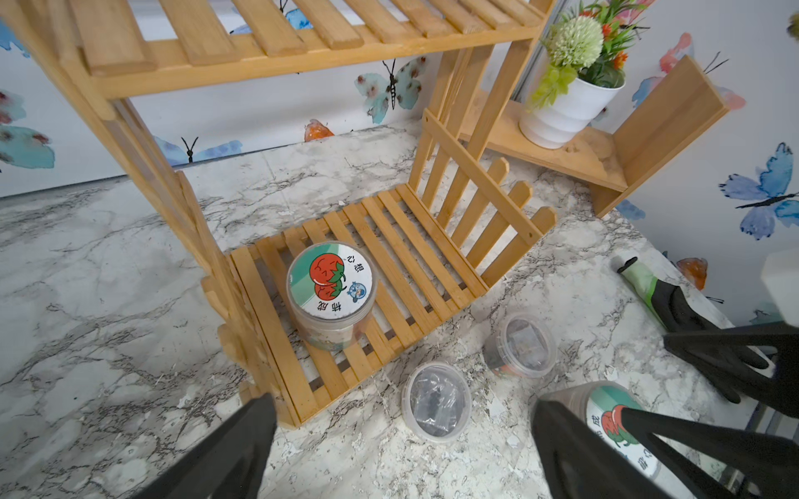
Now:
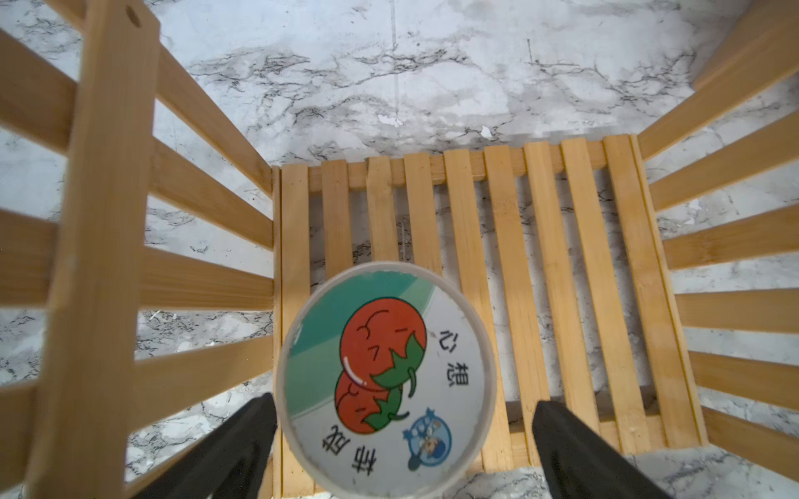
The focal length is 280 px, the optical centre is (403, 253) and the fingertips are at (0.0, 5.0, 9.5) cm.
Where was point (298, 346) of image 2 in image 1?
[293, 282]
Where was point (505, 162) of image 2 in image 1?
[356, 211]
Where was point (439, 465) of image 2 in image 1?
[364, 296]
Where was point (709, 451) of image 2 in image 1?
[497, 296]
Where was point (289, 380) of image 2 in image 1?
[293, 295]
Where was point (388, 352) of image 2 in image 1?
[330, 271]
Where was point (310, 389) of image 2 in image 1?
[304, 294]
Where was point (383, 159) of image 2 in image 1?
[291, 229]
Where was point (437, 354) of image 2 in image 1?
[349, 264]
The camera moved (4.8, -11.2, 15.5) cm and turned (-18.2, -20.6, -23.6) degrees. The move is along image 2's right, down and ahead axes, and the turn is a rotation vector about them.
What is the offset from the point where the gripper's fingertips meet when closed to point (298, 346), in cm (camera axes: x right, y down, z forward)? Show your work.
Match in image 1: (293, 282)
Lens distortion: small
With the camera's turn undone = (293, 282) rotated by (18.2, 20.6, 23.6) degrees = (411, 170)
Disparity in y = 170 − 346 = -176 px
Pixels from centre = 170 − 253 = -83 px
Depth = (focal length × move down − pixels from centre × move ahead) / disparity = (280 × (-11.2) − (-83) × 15.5) / (-176) = (-3136 − (-1286.5)) / (-176) = -1849.5 / (-176) = 10.5 cm
Right of the camera ≈ -3.9 cm
Down from the camera ≈ 3.3 cm
Offset = (right, down, depth) − fingertips = (-3.9, 3.3, 10.5) − (0.0, 5.0, 9.5) = (-3.9, -1.7, 1.0) cm
Between the fingers? no
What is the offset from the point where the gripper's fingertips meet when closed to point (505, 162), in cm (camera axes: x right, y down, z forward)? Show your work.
Match in image 1: (356, 211)
Lens distortion: small
With the camera's turn undone = (356, 211) rotated by (18.2, 20.6, 23.6) degrees = (500, 116)
Disparity in y = 116 − 162 = -46 px
Pixels from centre = 116 − 253 = -137 px
Depth = (focal length × move down − pixels from centre × move ahead) / disparity = (280 × (-11.2) − (-137) × 15.5) / (-46) = (-3136 − (-2123.5)) / (-46) = -1012.5 / (-46) = 22.0 cm
Right of the camera ≈ 8.0 cm
Down from the camera ≈ -6.7 cm
Offset = (right, down, depth) − fingertips = (8.0, -6.7, 22.0) − (0.0, 5.0, 9.5) = (8.0, -11.7, 12.5) cm
Between the fingers? no
